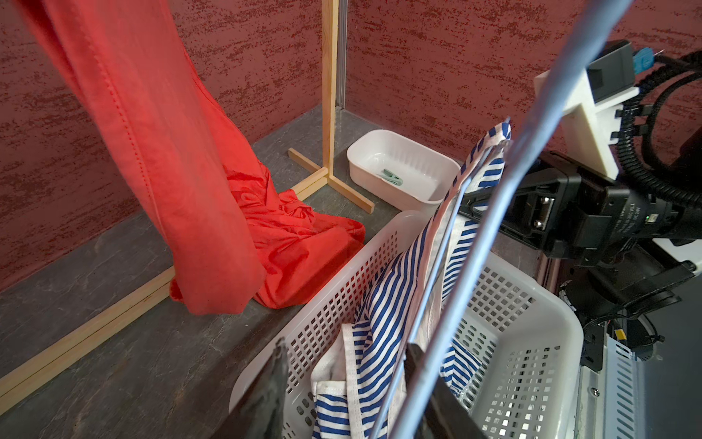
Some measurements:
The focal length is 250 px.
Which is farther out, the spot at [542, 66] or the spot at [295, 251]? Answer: Probably the spot at [542, 66].
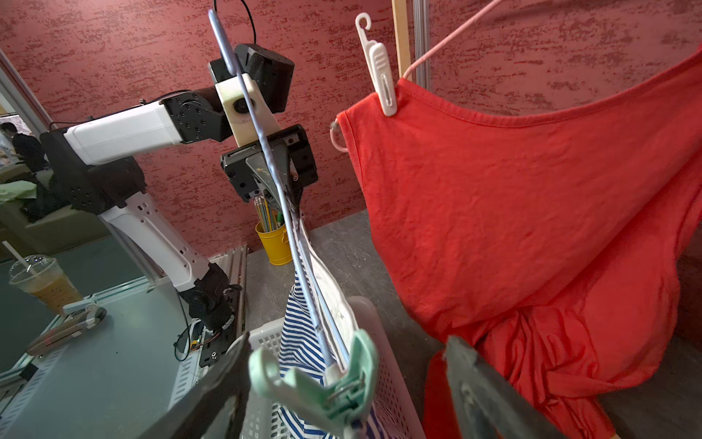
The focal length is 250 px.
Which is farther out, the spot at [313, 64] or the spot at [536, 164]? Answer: Probably the spot at [313, 64].
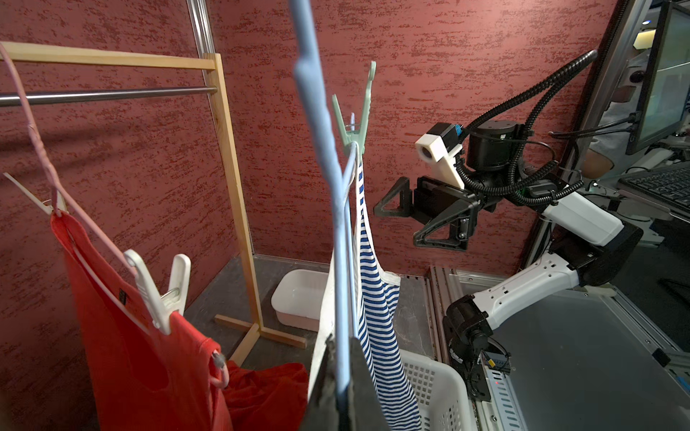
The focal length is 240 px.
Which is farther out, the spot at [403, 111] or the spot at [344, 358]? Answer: Probably the spot at [403, 111].
